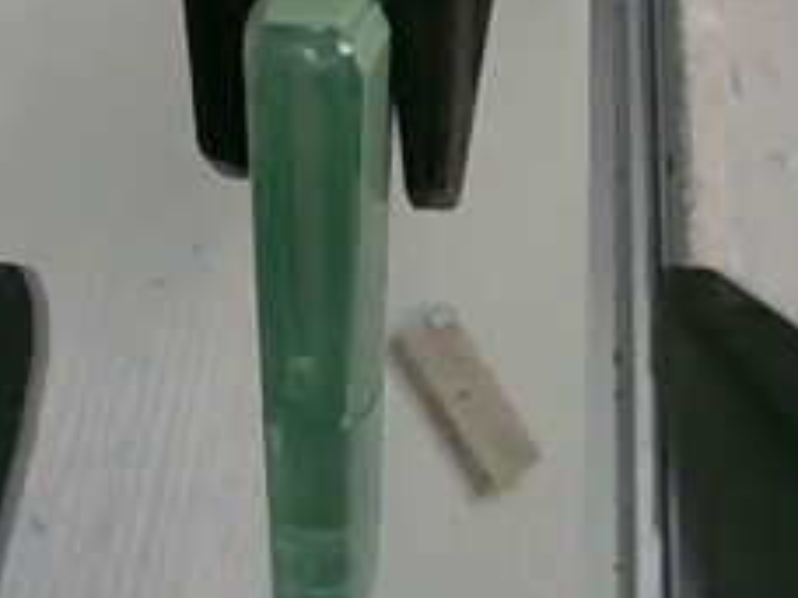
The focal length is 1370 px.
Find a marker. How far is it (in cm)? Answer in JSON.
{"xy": [320, 305], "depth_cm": 14.1}
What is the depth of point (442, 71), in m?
0.135
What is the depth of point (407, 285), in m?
0.425
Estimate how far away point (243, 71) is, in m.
0.136
